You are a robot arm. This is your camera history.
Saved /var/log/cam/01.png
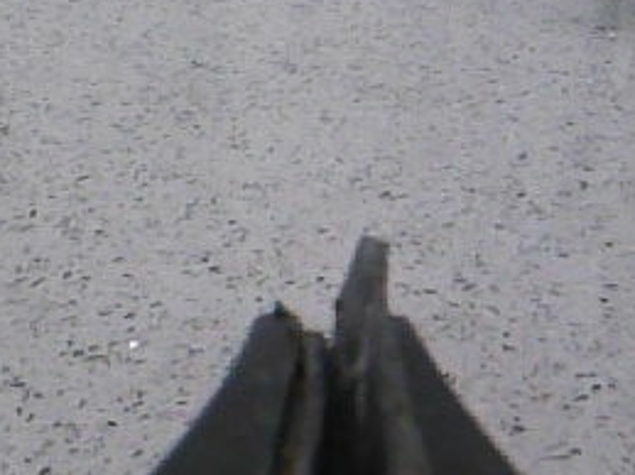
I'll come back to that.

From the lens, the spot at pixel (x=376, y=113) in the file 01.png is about 336 millimeters away.
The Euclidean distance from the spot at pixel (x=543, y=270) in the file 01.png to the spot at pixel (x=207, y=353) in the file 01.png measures 77 millimeters.
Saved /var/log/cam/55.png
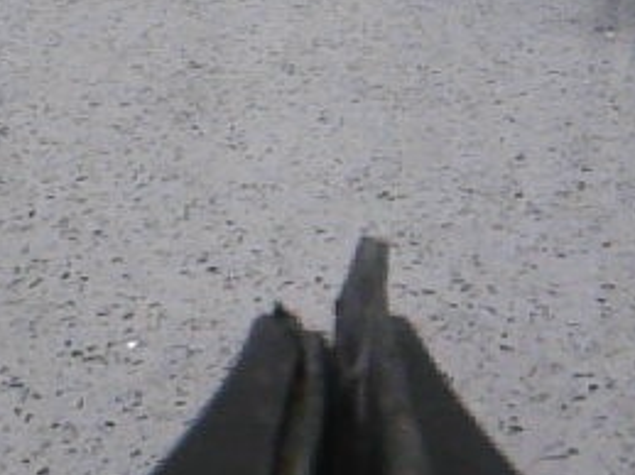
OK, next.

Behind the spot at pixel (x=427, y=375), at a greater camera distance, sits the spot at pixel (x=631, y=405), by 121 millimeters.
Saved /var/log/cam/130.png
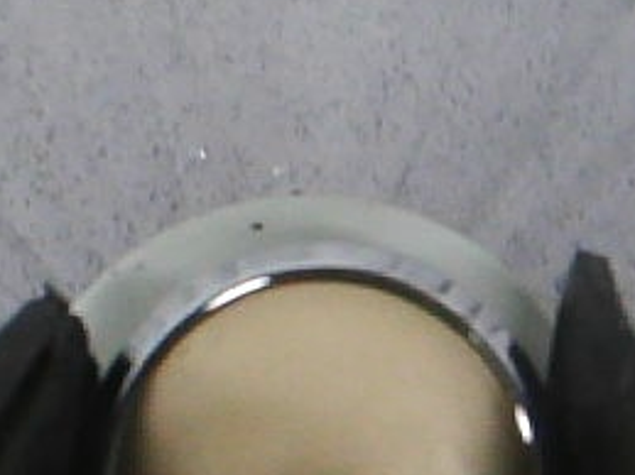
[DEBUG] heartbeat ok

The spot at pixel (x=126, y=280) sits 122 millimeters from the camera.
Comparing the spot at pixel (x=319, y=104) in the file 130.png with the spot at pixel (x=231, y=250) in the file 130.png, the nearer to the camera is the spot at pixel (x=231, y=250) in the file 130.png.
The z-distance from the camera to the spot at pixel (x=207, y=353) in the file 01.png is 246 millimeters.
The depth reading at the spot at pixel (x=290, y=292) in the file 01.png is 263 millimeters.
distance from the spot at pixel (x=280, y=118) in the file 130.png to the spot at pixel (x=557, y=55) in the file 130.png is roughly 88 millimeters
